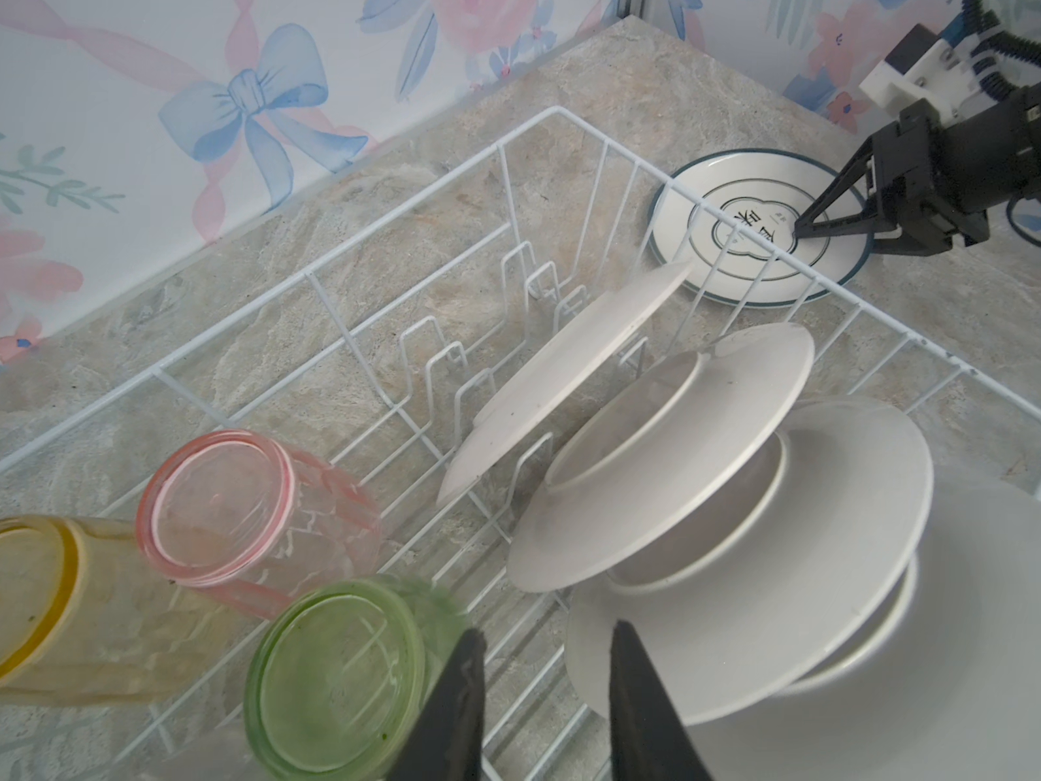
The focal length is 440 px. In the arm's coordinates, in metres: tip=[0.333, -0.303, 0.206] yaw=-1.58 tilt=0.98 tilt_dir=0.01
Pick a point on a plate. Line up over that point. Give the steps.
Plate: at (737, 627)
Where the gripper would land: (541, 659)
Gap right in the image ≈ 0.065 m
Gap up in the image ≈ 0.008 m
Image right, in the arm's axes = (cos(yaw), sin(yaw)) = (cos(-1.58), sin(-1.58)) = (-0.009, -1.000)
Image up, in the arm's axes = (-sin(yaw), cos(yaw)) = (1.000, -0.009)
Move = gap right × image right + gap up × image up = 0.065 × (-0.009, -1.000) + 0.008 × (1.000, -0.009) = (0.007, -0.065) m
Target = tip + move = (0.333, -0.303) + (0.007, -0.065) = (0.340, -0.368) m
Length of the move = √(0.007² + (-0.065)²) = 0.065 m
Lined up already (within 0.02 m)? 0.065 ≥ 0.02, so no
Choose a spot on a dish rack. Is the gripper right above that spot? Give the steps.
Dish rack: at (449, 330)
Where the gripper would land: (541, 659)
Gap right in the image ≈ -0.073 m
Gap up in the image ≈ 0.221 m
Image right, in the arm's axes = (cos(yaw), sin(yaw)) = (cos(-1.58), sin(-1.58)) = (-0.009, -1.000)
Image up, in the arm's axes = (-sin(yaw), cos(yaw)) = (1.000, -0.009)
Move = gap right × image right + gap up × image up = -0.073 × (-0.009, -1.000) + 0.221 × (1.000, -0.009) = (0.222, 0.071) m
Target = tip + move = (0.333, -0.303) + (0.222, 0.071) = (0.555, -0.232) m
Length of the move = √(0.222² + 0.071²) = 0.233 m
Lined up (within 0.02 m)? 0.233 ≥ 0.02, so no
